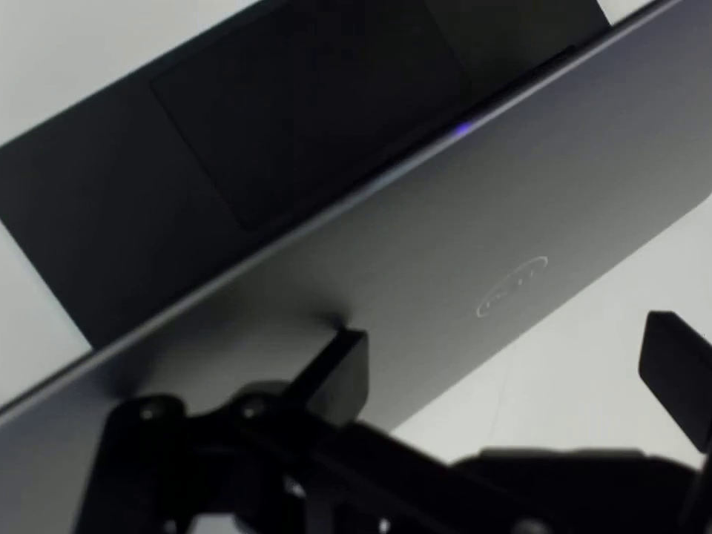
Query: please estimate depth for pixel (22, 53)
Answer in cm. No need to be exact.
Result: 28
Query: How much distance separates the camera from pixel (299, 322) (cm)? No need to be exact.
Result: 13
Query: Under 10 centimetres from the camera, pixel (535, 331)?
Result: no
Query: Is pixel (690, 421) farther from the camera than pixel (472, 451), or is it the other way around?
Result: pixel (472, 451)
